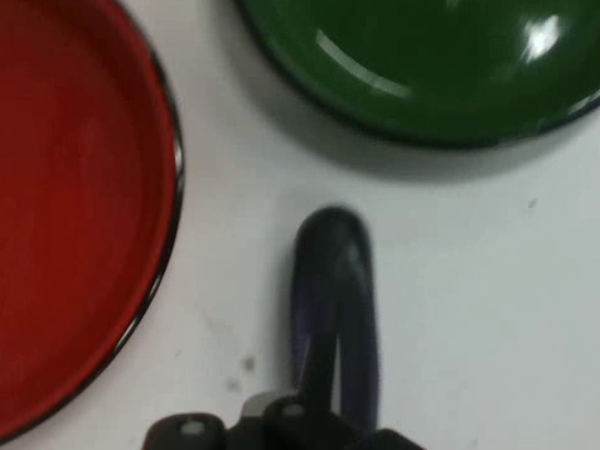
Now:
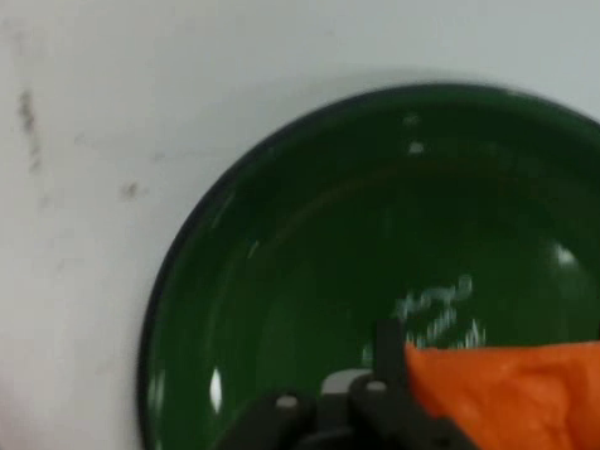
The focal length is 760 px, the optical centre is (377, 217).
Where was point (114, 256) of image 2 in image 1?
out of view
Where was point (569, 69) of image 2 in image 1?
out of view
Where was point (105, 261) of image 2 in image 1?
out of view
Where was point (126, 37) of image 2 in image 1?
out of view
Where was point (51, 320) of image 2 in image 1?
out of view
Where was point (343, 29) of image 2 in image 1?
out of view
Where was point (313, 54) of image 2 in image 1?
out of view
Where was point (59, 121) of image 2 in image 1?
out of view
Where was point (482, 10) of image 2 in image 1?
out of view
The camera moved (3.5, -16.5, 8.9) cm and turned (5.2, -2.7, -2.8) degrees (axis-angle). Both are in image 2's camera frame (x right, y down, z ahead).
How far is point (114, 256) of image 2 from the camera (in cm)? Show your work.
Same point in image 1: out of view, so can't triangulate
Estimated depth: about 31.9 cm
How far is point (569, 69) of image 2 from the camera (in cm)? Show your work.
Same point in image 1: out of view, so can't triangulate
Estimated depth: about 33.1 cm
